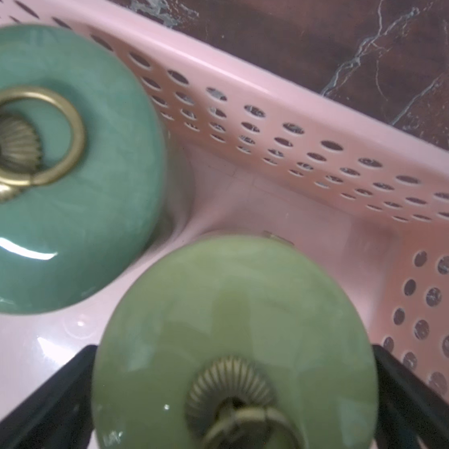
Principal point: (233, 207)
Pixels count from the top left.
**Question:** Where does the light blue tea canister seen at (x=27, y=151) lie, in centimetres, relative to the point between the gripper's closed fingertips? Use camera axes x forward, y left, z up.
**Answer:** (-2.9, 5.0, 6.3)

